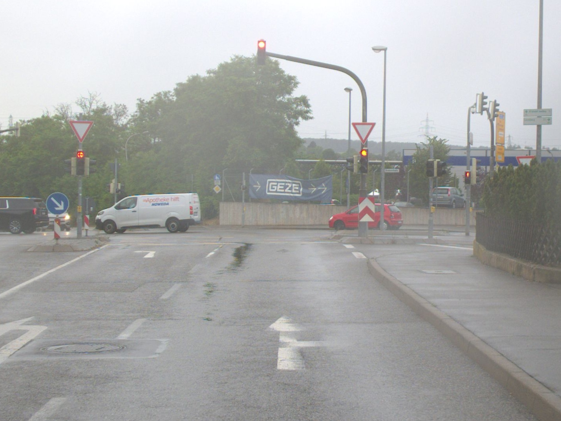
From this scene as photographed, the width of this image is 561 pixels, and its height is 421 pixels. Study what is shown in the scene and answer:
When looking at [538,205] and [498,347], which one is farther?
[538,205]

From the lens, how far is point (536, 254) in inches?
801

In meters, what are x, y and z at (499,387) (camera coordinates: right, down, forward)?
(1.70, 1.37, 10.42)

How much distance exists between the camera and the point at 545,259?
64.4ft

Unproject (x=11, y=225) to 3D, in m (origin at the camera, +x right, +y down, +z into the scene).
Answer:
(-7.06, 0.39, 35.47)

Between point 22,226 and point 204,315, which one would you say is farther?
point 22,226

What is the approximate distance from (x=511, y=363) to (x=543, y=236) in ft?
29.4

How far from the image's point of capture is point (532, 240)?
20798 millimetres

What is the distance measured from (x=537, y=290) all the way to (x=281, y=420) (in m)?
10.2

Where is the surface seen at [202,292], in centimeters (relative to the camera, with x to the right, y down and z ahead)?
(-114, 119, 1970)

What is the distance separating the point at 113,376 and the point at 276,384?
1.33m

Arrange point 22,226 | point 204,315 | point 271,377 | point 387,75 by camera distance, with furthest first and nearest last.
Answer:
1. point 387,75
2. point 22,226
3. point 204,315
4. point 271,377

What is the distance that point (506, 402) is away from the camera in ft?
32.0

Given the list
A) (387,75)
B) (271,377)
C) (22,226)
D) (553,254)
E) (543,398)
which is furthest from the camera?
(387,75)

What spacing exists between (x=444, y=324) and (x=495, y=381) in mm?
3853

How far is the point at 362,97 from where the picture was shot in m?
41.6

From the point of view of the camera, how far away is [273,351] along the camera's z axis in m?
12.6

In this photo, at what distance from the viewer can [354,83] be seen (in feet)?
137

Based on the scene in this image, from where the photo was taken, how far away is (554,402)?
8.88m

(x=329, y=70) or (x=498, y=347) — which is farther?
(x=329, y=70)

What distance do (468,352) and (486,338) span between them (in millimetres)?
303

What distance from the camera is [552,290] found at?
1829 cm

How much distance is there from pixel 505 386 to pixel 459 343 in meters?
2.76
